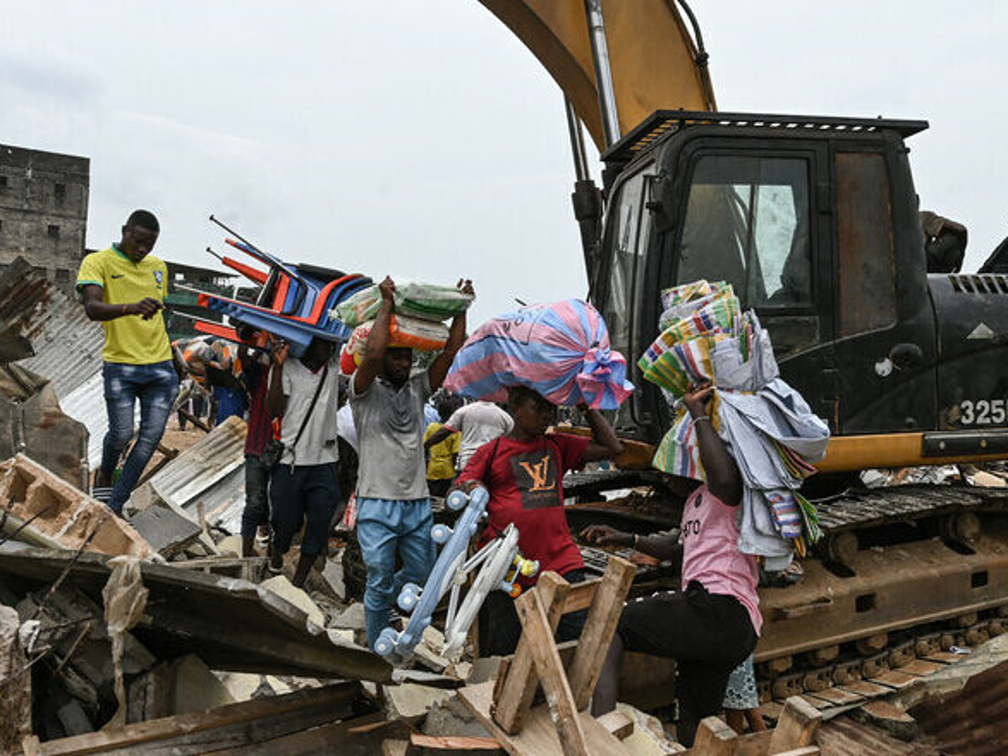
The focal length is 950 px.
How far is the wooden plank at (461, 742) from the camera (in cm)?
261.0
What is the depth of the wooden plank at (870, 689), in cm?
541.8
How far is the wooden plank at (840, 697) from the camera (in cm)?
528.1
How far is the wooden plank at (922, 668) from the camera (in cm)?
570.1
